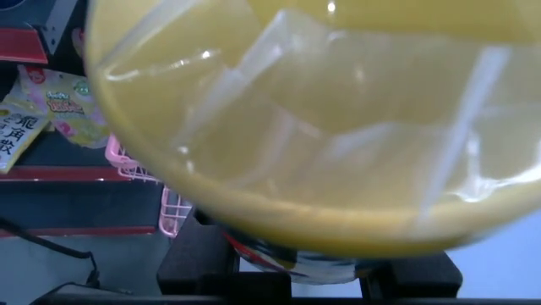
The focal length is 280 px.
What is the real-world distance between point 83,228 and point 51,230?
105 millimetres

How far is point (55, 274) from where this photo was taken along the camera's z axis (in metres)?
1.010

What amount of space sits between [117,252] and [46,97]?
2.293 ft

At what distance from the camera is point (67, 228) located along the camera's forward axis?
0.990 m

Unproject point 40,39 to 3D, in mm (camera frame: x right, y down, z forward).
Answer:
(-294, -148, 358)

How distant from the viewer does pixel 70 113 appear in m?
0.633

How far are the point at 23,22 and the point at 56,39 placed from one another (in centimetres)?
3.4

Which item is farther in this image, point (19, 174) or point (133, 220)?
point (133, 220)

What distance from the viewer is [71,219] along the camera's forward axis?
100.0 centimetres

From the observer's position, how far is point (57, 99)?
23.88 inches

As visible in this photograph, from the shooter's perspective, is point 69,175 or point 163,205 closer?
point 69,175

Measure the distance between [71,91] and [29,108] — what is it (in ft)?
0.751

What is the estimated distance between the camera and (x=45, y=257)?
3.357 feet

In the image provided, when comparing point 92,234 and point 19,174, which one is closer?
point 19,174

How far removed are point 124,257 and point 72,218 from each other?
23.8cm

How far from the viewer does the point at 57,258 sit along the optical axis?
102.8 centimetres

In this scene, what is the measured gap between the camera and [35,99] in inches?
24.04

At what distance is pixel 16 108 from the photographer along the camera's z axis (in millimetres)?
712

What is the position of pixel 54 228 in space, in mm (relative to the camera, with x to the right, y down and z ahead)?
(-757, 266, 983)

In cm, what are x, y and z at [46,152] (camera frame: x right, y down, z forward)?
(-55.8, -0.1, 69.6)

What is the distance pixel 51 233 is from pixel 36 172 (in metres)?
0.446
